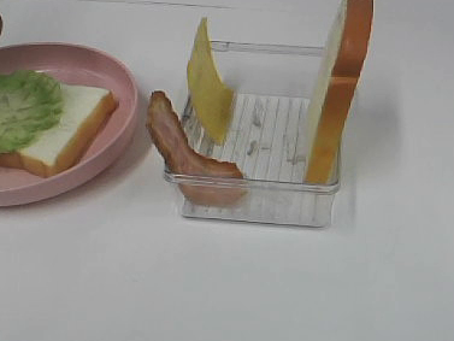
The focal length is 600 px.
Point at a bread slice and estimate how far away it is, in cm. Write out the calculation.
Location: (58, 148)
Endpoints: (12, 166), (110, 92)
Apparent size = sqrt((110 - 12)**2 + (166 - 92)**2) = 123 px
Real size ~ 11.0 cm
Distance from the camera = focal length * real size / apparent size = 600 * 11.0 / 123 = 53.7 cm
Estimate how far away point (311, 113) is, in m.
0.52
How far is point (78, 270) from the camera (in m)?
0.44
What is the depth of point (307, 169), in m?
0.48
